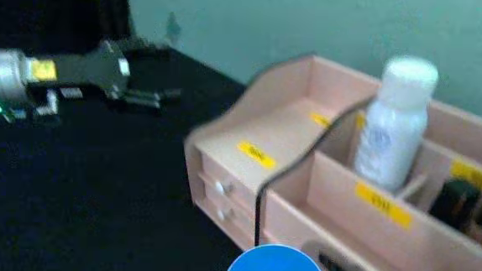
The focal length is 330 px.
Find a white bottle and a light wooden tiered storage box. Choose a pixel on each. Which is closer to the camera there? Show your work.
White bottle: pixel (390, 139), depth ~ 24.2 cm
Light wooden tiered storage box: pixel (271, 178), depth ~ 28.0 cm
Comparison: 24.2 < 28.0
Closer to the camera: white bottle
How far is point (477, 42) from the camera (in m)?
0.34
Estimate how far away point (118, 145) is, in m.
0.48
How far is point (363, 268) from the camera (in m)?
0.22
